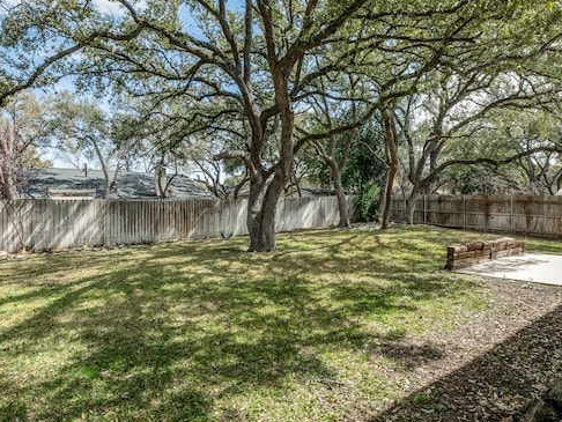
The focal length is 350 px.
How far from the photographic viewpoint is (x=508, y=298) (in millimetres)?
4813

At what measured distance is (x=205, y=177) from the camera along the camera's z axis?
76.0 feet

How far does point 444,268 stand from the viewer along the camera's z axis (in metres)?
6.59

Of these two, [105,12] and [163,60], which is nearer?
[105,12]

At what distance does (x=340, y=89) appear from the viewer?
551 inches

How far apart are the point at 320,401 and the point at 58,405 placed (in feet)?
5.90

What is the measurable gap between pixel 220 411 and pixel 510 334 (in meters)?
3.05

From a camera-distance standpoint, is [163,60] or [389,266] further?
[163,60]

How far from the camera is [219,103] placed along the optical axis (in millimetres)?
14349

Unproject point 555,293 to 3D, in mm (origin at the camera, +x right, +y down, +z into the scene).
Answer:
(3874, 1149, 5061)

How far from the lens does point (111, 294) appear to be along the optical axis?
16.5ft

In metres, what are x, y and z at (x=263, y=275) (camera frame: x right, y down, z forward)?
(-0.32, 1.12, 6.16)

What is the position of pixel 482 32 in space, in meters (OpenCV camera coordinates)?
(3.58, -3.18, 6.13)

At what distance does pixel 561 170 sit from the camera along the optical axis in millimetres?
18447

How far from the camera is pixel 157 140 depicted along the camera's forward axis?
38.0 ft

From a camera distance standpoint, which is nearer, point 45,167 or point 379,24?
point 379,24

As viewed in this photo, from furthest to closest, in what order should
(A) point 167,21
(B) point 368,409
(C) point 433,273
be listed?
(A) point 167,21 > (C) point 433,273 > (B) point 368,409

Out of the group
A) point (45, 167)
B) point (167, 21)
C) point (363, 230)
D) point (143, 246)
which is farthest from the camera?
point (45, 167)

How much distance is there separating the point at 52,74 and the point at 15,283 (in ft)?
13.7

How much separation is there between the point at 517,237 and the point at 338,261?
8511mm

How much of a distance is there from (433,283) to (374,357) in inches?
112

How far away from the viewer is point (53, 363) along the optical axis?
2994mm

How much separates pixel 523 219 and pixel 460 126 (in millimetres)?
4028
